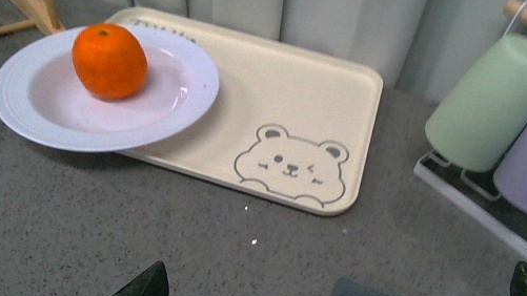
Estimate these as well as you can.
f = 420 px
Q1. Project the fingertip-to-plate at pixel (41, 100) vector onto the approach axis: how long is it, in meters? Number only.
A1. 0.337

Q2. The gripper must shift which way to line up with the plate, left or right?
A2. left

Q3. Under 0.9 m from my fingertips to the orange? Yes or no?
A3. yes

